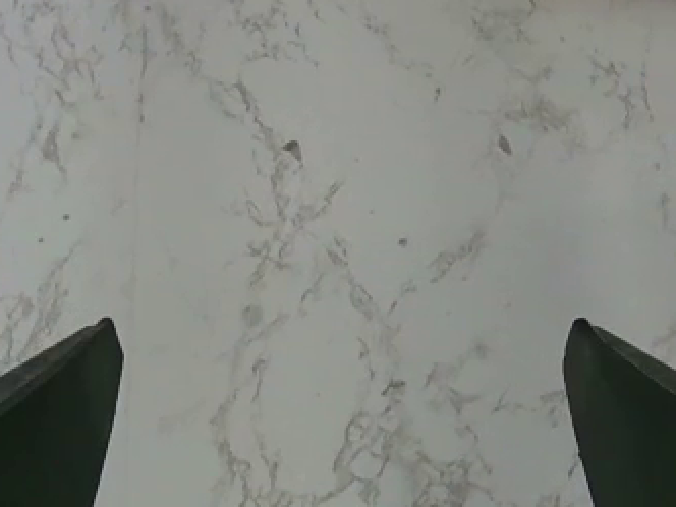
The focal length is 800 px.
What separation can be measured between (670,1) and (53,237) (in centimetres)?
41.1

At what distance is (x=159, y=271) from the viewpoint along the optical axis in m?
0.49

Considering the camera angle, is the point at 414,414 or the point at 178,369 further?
the point at 178,369

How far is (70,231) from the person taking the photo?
20.81 inches

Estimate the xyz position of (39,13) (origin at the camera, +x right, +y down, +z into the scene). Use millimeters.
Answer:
(-231, -186, 613)

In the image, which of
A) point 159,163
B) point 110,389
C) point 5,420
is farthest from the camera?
point 159,163

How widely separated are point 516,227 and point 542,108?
0.07 metres

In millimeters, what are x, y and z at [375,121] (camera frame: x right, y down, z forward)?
(23, -81, 484)

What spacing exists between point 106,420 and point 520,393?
0.954ft

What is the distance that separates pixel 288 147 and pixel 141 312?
0.445 ft

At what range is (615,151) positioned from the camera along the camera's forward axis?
42.9 centimetres

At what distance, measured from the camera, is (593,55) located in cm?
45.3

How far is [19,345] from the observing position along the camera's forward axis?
50.9 cm

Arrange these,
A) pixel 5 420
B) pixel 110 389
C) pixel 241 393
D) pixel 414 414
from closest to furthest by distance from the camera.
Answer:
pixel 5 420
pixel 110 389
pixel 414 414
pixel 241 393

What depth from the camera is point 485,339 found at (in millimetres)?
417

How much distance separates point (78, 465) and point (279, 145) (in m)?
0.38

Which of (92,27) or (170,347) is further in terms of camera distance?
(92,27)

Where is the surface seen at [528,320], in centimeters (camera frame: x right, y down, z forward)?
(9.9, 3.5, 41.3)

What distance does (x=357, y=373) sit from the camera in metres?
0.43

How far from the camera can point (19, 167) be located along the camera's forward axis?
1.843 feet

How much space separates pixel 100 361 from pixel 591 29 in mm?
400

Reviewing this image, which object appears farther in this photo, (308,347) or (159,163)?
(159,163)

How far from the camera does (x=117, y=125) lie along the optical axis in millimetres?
548
